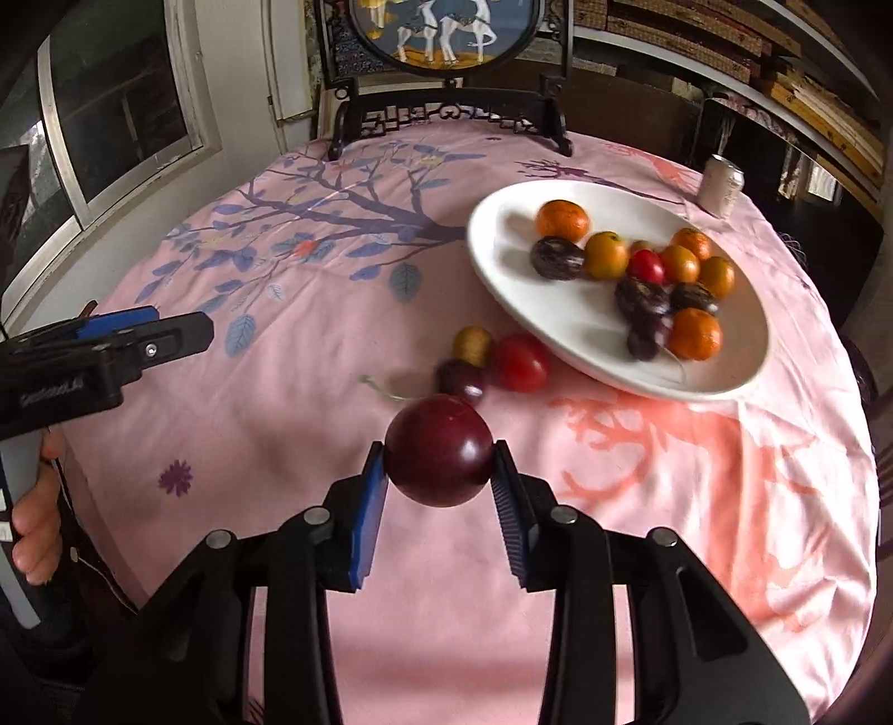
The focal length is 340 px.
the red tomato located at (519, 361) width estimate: 3 centimetres
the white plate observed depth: 21 centimetres
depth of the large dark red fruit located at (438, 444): 11 centimetres
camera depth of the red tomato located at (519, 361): 17 centimetres
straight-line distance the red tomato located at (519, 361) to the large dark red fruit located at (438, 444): 8 centimetres
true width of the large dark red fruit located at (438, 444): 4 centimetres
